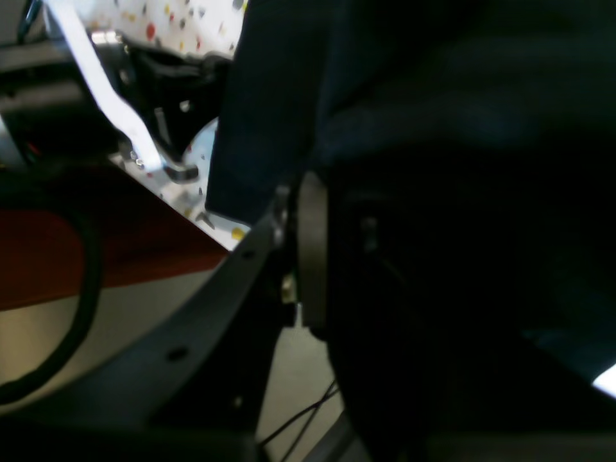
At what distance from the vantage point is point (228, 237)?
0.30m

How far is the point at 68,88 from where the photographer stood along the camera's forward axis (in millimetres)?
221

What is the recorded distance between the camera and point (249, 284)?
0.08m

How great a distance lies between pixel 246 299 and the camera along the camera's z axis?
73mm

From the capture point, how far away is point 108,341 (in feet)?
6.34

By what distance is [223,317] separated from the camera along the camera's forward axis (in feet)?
0.22

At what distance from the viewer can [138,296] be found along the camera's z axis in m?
1.72

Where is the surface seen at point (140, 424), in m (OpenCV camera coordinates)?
(-0.021, 0.024, 0.046)

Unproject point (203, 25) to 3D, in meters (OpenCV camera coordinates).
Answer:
(-0.086, -0.169, 0.296)

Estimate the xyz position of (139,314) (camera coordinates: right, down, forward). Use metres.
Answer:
(-0.794, 0.394, 1.732)

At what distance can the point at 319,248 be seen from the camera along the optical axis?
0.09m

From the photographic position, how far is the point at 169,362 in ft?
0.19
